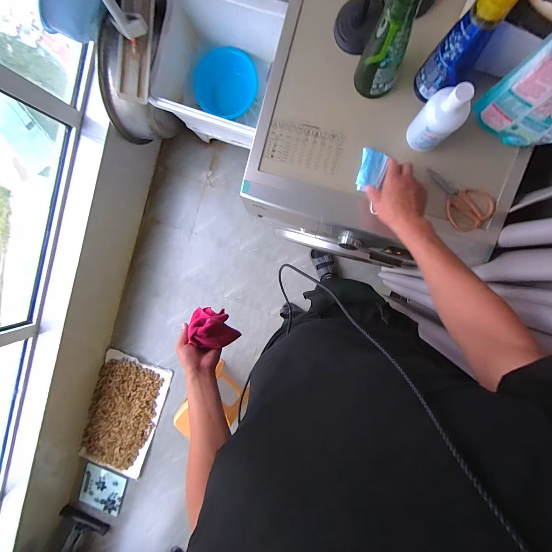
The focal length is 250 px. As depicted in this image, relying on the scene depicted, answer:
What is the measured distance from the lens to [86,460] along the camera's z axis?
1724 millimetres

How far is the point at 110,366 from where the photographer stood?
5.284ft

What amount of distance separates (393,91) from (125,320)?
1713 millimetres

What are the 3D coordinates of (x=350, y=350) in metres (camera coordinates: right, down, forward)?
(0.107, 0.106, 0.366)

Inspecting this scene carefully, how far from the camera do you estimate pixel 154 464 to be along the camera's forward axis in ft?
5.598

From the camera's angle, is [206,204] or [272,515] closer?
[272,515]

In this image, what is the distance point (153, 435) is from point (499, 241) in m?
2.030

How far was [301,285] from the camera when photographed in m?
1.468

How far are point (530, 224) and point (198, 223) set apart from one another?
139.5 cm

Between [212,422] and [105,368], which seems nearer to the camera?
[212,422]

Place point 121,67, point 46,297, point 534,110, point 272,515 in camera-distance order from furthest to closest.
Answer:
point 46,297 > point 121,67 > point 534,110 > point 272,515

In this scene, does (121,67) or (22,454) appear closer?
(121,67)

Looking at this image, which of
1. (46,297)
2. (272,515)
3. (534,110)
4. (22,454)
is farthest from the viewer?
(22,454)

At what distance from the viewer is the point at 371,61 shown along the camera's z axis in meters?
0.497

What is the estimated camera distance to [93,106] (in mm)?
1153

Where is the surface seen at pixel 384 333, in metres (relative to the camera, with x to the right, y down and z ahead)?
(0.171, 0.091, 0.402)

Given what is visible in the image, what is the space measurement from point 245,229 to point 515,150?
1119 mm

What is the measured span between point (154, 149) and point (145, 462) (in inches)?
77.34

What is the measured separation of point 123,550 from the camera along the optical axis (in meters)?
1.846

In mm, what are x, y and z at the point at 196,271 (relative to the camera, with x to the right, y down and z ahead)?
(-470, -26, 1509)

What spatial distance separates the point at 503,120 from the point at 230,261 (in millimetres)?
1216

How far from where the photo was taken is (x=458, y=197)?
55.9cm

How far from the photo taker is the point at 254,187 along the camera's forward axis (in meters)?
0.623
